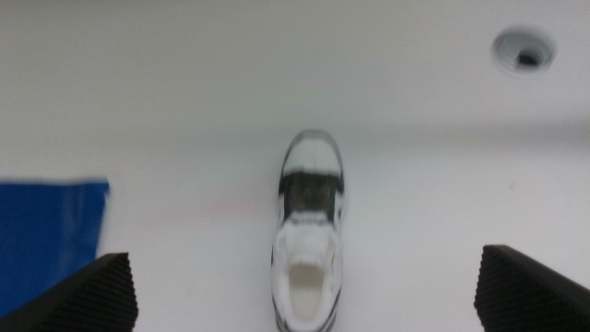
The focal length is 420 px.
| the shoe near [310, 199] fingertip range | 170 mm. |
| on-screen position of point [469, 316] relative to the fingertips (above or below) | Below. |
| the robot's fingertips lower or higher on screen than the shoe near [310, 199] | Lower. |
